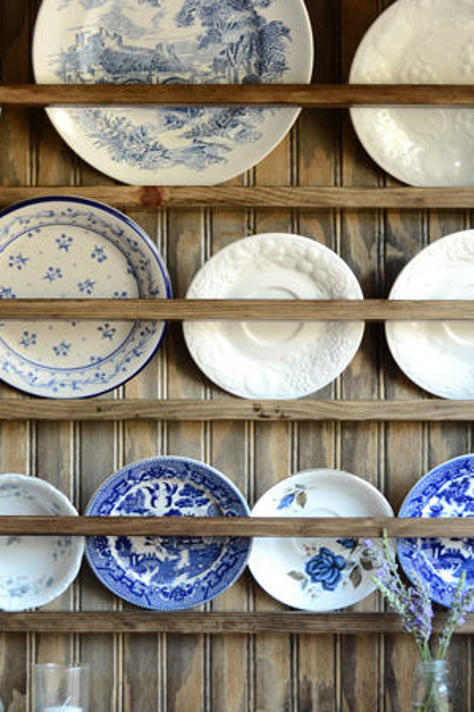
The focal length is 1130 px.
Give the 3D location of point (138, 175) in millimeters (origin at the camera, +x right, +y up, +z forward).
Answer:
(-137, 247, 1599)

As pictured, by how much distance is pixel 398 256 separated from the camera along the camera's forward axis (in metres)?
1.63

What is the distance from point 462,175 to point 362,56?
0.21 m

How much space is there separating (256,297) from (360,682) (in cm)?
55

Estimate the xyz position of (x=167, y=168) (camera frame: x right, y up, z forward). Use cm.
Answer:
(-10, 26, 160)

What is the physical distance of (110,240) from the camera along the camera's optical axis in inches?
62.2

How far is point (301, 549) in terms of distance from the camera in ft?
5.06

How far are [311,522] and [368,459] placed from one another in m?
0.18

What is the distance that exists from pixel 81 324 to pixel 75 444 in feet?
0.55

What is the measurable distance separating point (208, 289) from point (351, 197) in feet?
0.74

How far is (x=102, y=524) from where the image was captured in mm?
1450

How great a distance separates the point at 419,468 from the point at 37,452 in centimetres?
54

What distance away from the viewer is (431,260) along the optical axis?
5.20ft

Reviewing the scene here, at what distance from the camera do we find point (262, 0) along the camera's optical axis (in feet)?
5.27

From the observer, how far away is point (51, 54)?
1585mm

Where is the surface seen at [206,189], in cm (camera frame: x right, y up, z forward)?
(-4, 22, 156)

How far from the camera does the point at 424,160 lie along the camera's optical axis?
5.33ft

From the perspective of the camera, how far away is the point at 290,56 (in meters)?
1.60
